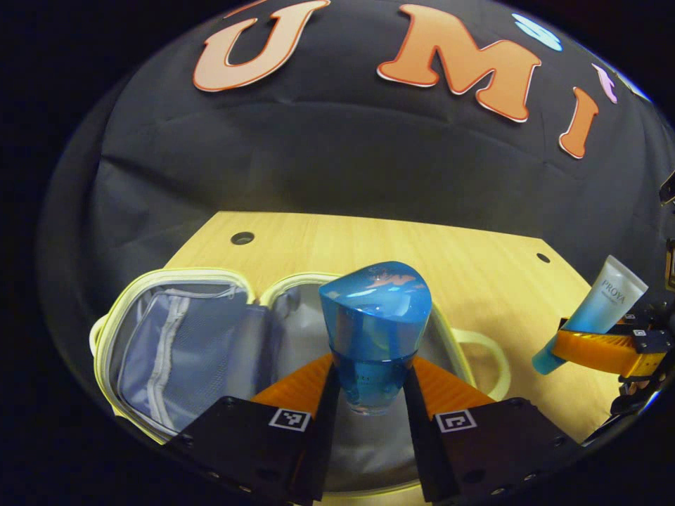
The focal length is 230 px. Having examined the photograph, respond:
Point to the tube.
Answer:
[599,309]

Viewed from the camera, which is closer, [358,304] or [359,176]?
[358,304]

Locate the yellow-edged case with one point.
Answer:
(128, 336)

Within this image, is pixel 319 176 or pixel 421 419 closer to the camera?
pixel 421 419

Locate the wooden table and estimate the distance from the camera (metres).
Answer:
(374, 239), 0.527 metres

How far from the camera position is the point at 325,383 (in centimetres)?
10.0

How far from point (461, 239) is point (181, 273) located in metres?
0.665

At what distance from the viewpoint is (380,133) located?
16.45 inches

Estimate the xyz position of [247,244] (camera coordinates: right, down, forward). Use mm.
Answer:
(-204, -23, 481)

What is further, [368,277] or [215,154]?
[215,154]

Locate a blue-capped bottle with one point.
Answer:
(374, 324)

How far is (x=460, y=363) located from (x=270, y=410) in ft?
0.673

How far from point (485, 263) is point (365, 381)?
0.523 metres

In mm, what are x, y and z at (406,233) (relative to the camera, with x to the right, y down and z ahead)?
(178, -58, 566)

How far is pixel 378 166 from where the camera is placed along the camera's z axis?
0.486m

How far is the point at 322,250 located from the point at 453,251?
1.063 ft

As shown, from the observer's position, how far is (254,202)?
0.560m

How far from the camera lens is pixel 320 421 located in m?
0.066

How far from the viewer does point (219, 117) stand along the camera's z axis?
14.47 inches

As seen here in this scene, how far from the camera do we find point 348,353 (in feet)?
0.317

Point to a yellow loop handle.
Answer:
(486, 351)

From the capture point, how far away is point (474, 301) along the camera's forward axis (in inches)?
14.69
